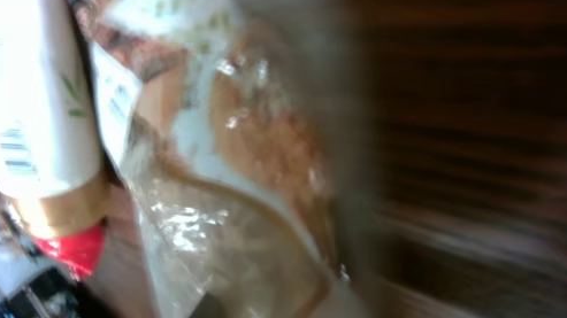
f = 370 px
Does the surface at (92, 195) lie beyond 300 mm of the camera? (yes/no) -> no
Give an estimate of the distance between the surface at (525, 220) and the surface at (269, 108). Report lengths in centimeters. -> 5.3
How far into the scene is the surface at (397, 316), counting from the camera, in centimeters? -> 9.4
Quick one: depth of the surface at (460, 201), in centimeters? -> 7.0
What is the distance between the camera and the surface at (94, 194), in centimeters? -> 16.9
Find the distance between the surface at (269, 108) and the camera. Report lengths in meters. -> 0.086
